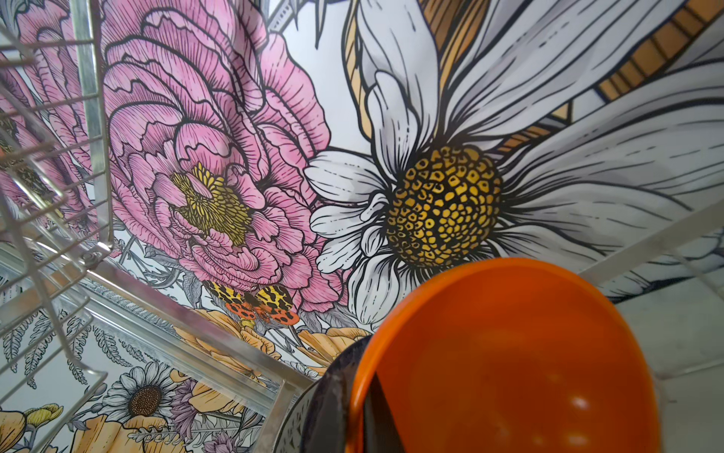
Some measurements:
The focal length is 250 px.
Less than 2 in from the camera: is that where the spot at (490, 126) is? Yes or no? No.
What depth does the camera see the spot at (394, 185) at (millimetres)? 185 mm.
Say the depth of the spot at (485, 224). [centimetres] 18.3 cm.
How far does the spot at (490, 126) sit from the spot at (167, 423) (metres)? 0.735 m.
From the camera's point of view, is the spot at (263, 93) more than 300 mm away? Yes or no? No.
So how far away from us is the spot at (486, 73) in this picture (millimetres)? 131 mm.
